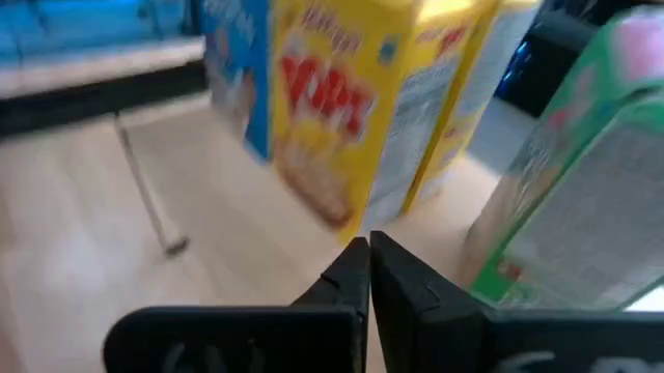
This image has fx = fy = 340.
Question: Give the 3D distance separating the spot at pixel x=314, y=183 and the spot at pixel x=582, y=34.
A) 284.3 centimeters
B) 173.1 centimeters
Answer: A

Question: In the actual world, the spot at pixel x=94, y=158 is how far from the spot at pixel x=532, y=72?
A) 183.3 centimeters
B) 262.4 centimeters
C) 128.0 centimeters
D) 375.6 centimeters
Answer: B

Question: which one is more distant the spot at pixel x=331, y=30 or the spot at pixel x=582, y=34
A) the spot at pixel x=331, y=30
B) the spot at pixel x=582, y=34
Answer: B

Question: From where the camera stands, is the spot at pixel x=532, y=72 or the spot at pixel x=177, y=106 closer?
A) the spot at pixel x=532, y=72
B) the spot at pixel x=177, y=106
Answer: B

